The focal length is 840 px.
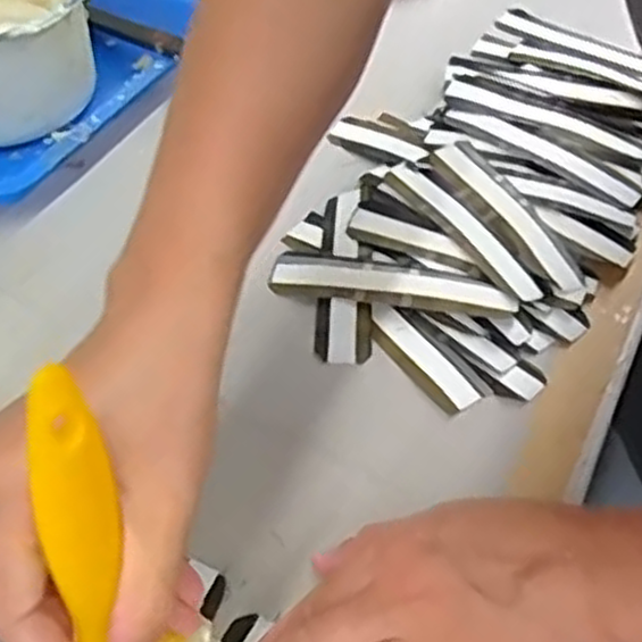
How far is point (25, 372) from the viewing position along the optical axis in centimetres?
46.6

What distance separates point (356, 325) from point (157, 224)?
21.2cm

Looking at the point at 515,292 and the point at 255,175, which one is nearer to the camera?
the point at 255,175

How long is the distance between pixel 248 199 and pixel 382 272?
208mm

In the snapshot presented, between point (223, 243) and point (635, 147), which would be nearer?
point (223, 243)

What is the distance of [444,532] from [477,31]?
64.3 cm

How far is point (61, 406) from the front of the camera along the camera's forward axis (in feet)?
0.711

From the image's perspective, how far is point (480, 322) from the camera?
478 millimetres

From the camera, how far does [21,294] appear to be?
497mm

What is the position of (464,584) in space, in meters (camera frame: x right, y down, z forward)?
(0.053, 0.099, 0.322)

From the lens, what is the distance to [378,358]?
0.468 meters

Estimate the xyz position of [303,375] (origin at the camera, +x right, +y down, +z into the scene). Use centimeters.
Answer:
(-1.0, 3.0, 45.8)

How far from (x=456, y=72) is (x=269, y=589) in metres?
0.403

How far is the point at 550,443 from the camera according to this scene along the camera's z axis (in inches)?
17.14

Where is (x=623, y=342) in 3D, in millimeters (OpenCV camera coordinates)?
(165, 12, 477)

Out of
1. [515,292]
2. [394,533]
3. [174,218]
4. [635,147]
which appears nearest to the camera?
[174,218]

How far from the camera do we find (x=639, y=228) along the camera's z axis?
0.528m

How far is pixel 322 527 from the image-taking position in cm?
39.9

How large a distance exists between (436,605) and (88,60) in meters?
0.455

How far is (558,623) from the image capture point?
1.052 feet

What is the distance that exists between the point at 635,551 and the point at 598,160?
31.7cm

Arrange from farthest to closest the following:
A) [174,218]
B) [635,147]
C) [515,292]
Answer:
[635,147]
[515,292]
[174,218]
